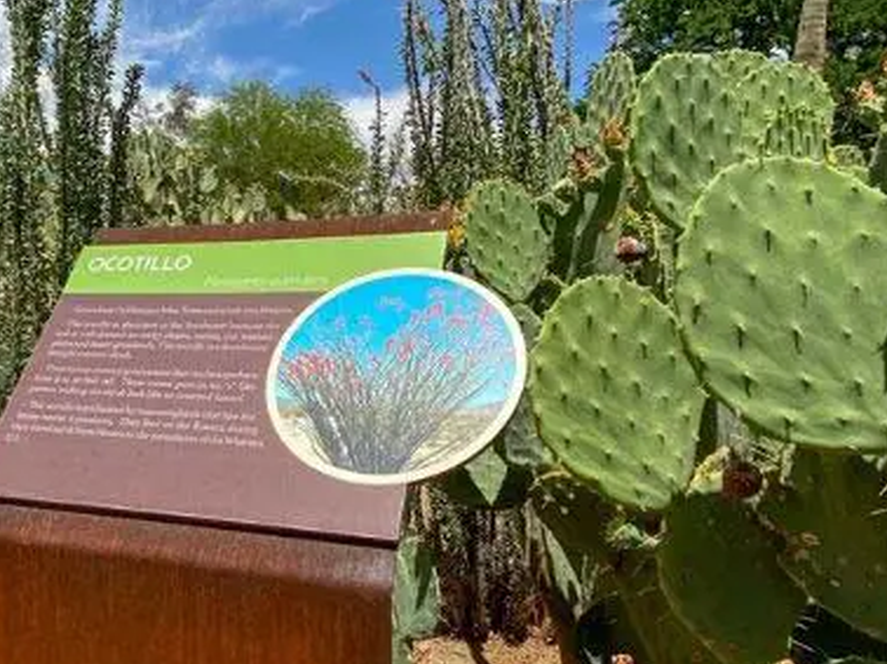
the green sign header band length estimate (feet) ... 1.5
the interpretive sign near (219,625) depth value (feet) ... 3.8
